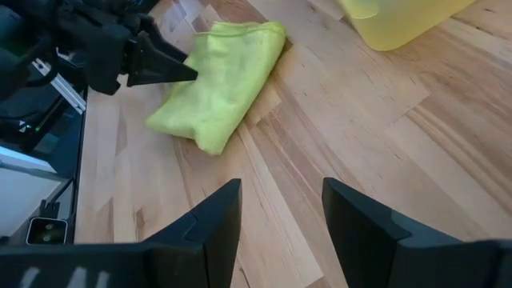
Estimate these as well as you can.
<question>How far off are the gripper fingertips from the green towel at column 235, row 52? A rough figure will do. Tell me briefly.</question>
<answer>It's 0.22m.</answer>
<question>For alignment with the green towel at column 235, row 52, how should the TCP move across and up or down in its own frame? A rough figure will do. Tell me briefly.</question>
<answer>Shift 0.04m to the left and 0.05m up.</answer>
